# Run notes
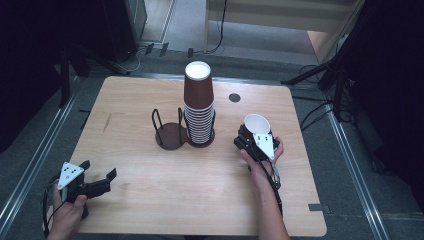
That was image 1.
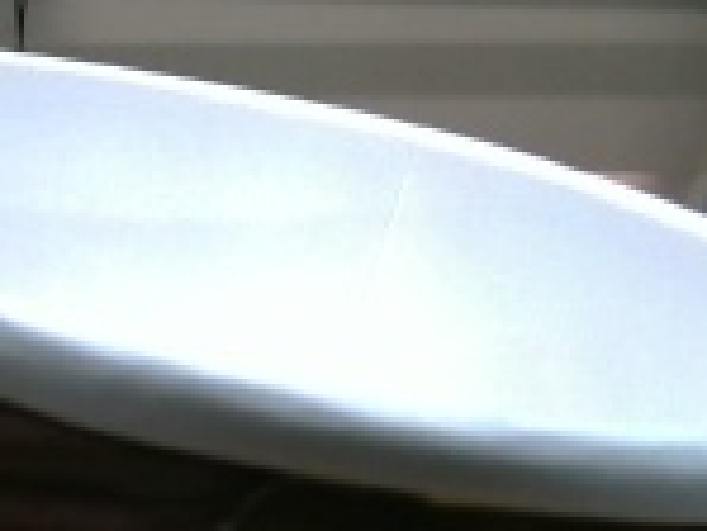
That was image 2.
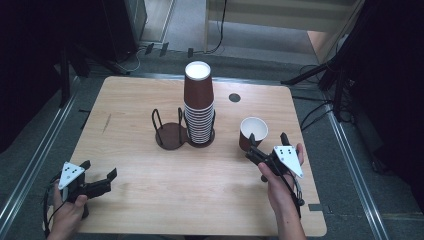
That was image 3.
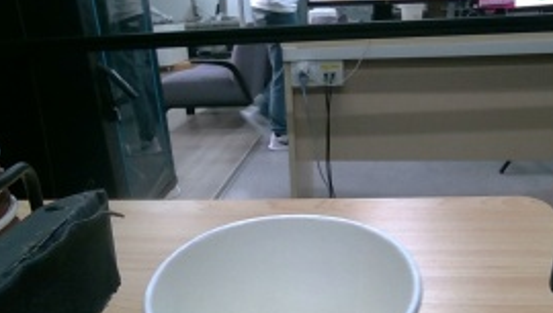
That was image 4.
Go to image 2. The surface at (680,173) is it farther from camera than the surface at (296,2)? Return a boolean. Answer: True
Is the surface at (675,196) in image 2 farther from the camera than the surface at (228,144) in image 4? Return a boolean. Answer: False
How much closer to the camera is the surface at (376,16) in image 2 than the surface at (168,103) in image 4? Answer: 1.91 m.
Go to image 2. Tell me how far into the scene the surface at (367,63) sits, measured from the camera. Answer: Around 1.50 m.
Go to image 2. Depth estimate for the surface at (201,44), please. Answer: Around 1.43 m.
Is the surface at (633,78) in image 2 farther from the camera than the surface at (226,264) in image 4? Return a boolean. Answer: True
